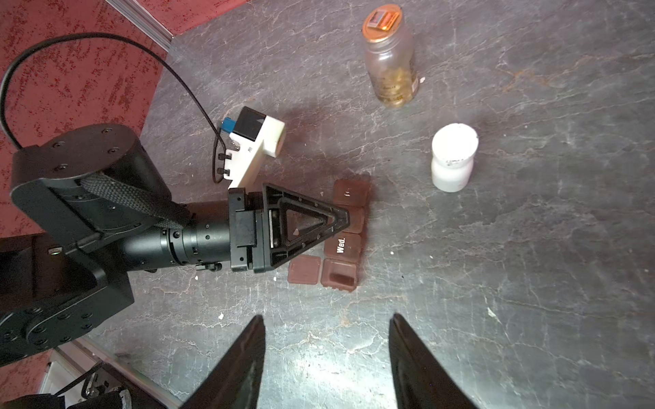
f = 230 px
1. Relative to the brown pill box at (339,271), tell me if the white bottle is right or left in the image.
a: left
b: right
b: right
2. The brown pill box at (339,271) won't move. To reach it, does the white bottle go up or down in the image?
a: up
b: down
b: down
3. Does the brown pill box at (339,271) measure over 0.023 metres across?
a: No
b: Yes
b: Yes
